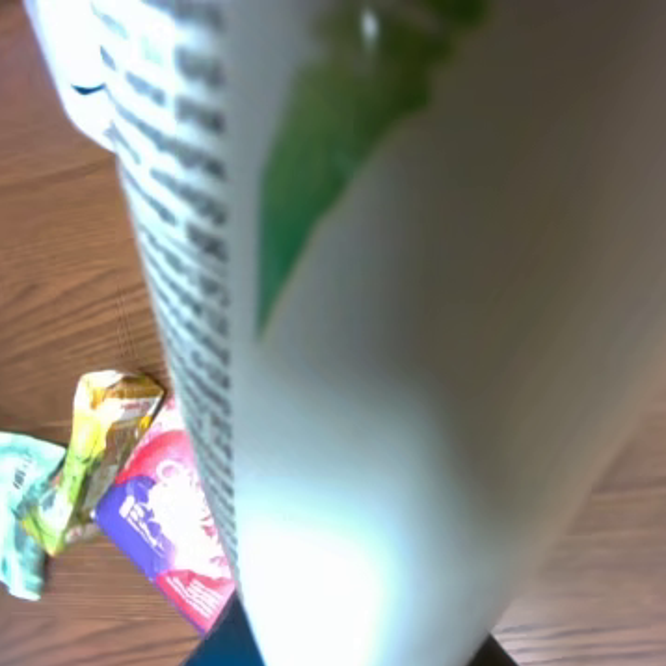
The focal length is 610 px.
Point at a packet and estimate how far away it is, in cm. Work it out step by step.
Position in the image: (116, 400)
Endpoints: (48, 551), (127, 374)
Apparent size = √((127 − 48)² + (551 − 374)²) = 194 px
True size ≈ 13.8 cm
Depth = focal length × true size ÷ apparent size = 610 × 13.8 ÷ 194 = 43.4 cm
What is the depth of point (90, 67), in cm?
42.5
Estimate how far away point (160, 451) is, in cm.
40.8
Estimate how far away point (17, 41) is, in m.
0.53
